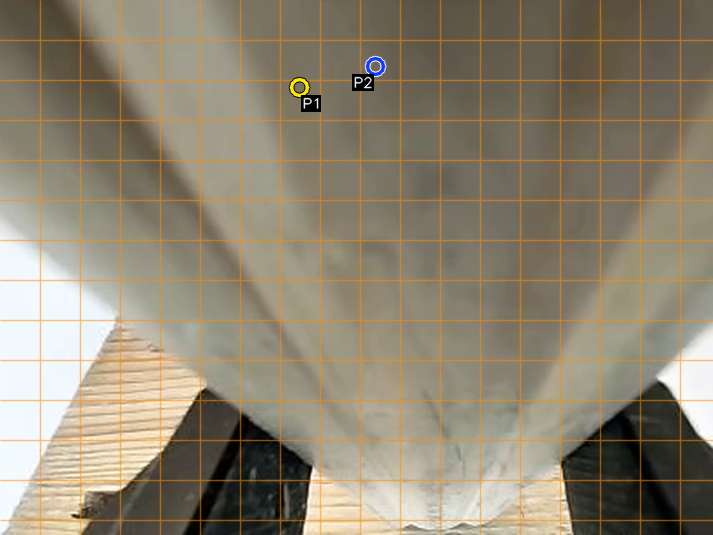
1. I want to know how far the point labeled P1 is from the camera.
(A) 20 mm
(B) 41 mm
B
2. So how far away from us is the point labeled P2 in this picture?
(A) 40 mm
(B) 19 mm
A
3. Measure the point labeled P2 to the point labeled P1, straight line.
6 mm.
